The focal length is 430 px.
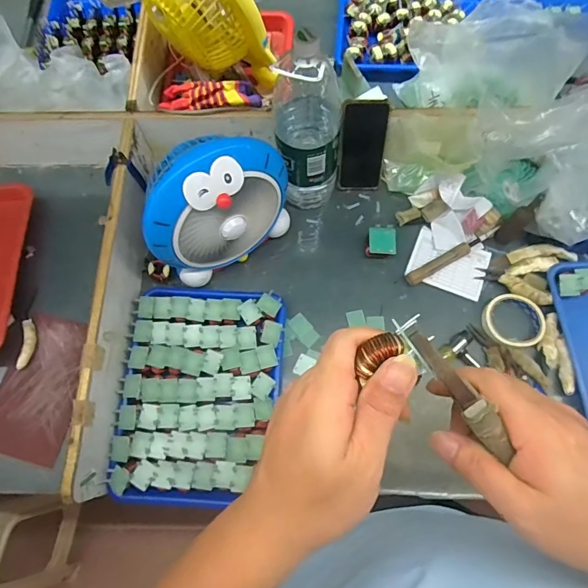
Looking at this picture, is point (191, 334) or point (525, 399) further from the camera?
point (191, 334)

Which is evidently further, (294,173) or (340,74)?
(340,74)

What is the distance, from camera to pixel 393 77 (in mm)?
897

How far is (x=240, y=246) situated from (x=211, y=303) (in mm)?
106

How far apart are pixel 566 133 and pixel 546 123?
32mm

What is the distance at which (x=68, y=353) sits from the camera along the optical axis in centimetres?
74.0

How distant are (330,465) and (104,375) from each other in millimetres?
522

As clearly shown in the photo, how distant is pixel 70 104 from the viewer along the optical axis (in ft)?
2.443

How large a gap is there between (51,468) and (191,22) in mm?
782

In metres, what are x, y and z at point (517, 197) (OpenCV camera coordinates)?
(0.355, -0.153, 0.684)

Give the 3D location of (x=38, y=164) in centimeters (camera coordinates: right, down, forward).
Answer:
(-51.5, -26.1, 86.6)

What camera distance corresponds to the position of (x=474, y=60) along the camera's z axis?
28.32 inches

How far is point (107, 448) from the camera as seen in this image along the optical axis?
2.121 ft

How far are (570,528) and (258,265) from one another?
24.26 inches

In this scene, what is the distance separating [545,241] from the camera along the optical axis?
770 mm

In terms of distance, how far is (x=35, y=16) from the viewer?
0.995 m

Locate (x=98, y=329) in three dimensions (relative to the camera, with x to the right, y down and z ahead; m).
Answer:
(-0.287, 0.053, 0.633)

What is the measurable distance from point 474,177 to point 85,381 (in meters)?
0.713

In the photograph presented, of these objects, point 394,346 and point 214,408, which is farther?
point 214,408

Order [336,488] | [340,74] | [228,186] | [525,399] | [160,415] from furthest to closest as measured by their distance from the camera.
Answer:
[340,74], [160,415], [228,186], [525,399], [336,488]

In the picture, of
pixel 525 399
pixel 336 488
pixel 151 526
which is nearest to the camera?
pixel 336 488

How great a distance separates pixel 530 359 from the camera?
2.280 ft

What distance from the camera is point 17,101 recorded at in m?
0.747
